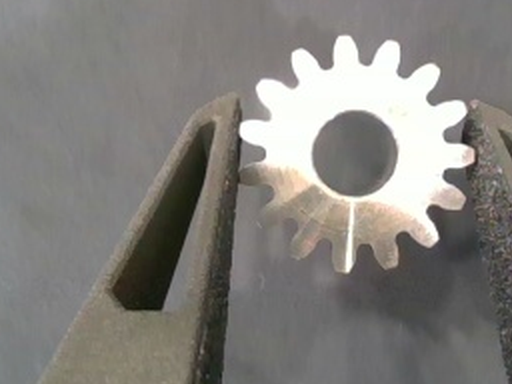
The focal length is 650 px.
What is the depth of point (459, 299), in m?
0.182
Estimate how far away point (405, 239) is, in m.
0.183
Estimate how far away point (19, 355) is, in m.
0.189
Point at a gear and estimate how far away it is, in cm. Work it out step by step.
Pixel: (353, 221)
Opposite edges: (292, 65), (426, 244)
Span in the image = sqrt((426 - 292)^2 + (244 - 65)^2) = 224 px
True span ≈ 3.9 cm
Depth = focal length * true span / span in the image = 650 * 3.9 / 224 = 11.3 cm
